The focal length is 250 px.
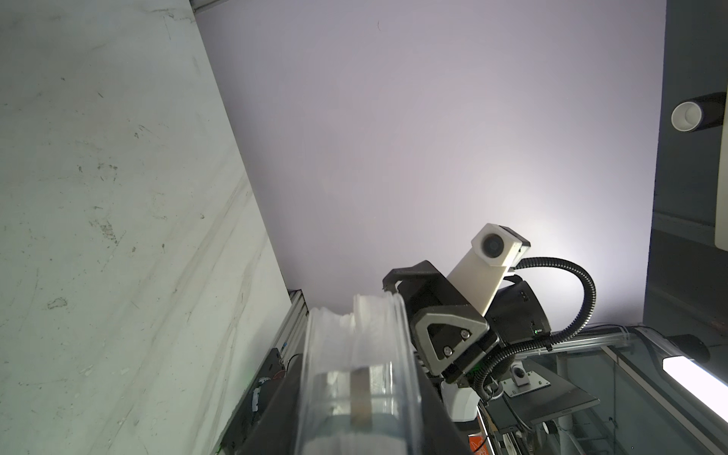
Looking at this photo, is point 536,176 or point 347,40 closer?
point 347,40

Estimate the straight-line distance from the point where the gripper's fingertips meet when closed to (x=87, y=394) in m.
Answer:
0.333

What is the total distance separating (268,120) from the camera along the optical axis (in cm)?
65.5

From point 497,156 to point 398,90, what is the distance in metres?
0.284

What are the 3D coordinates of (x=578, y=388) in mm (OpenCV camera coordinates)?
(549, 382, 637)

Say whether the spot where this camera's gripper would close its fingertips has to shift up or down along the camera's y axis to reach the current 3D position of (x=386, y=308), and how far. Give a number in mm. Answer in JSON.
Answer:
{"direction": "up", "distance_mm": 22}

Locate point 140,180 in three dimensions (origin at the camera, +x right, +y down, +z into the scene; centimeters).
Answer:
(-30.4, -5.7, 35.7)

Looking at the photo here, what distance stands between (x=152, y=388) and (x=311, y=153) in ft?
1.720

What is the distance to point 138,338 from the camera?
12.31 inches

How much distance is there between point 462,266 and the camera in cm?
27.1

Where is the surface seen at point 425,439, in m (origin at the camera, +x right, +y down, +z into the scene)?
(0.017, 0.049, 0.063)

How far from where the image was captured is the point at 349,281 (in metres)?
0.768

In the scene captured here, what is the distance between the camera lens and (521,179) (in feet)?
2.093

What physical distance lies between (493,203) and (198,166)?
673 mm

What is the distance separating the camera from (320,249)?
747 millimetres

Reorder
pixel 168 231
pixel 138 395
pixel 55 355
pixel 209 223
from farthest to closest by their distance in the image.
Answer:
1. pixel 209 223
2. pixel 168 231
3. pixel 138 395
4. pixel 55 355

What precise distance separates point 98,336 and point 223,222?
0.263m

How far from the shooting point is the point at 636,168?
0.603 metres

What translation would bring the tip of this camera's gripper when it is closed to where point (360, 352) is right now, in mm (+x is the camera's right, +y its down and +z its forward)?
(1, -13, -15)

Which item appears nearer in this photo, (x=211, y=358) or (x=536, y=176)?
(x=211, y=358)

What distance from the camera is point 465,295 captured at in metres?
0.257

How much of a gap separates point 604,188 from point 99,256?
961 mm

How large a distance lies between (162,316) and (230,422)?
0.215m

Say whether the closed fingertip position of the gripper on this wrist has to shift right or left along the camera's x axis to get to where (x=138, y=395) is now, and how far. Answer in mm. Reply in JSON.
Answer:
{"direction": "left", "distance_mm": 257}

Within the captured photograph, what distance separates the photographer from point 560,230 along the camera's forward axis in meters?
0.664

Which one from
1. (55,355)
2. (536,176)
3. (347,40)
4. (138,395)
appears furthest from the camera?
(536,176)
